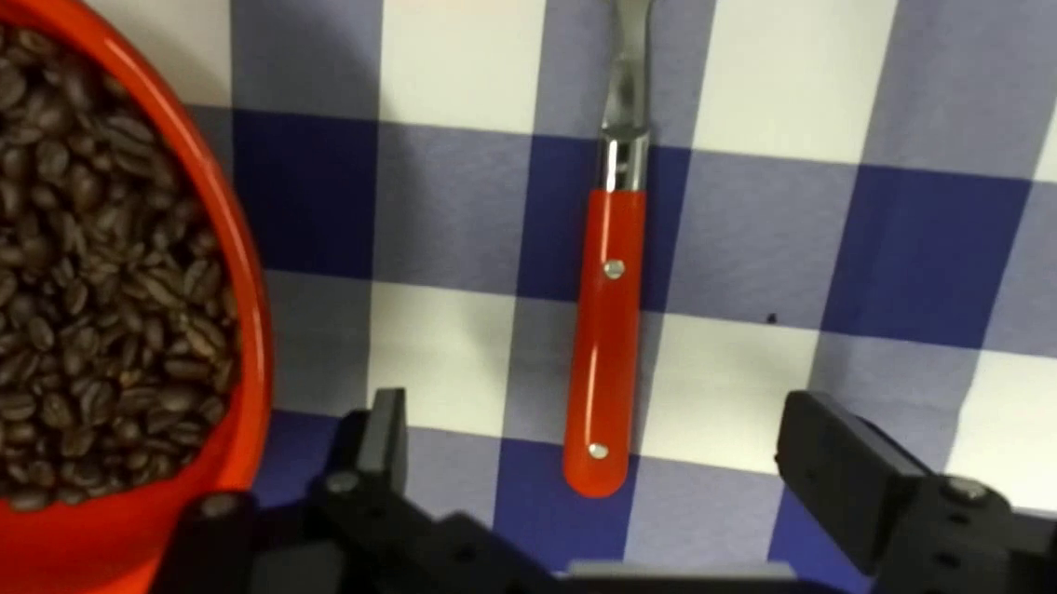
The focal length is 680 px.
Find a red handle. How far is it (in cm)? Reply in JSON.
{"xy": [599, 383], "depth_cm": 18.6}
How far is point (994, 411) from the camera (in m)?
0.185
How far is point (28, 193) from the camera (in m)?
0.187
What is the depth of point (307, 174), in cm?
18.9
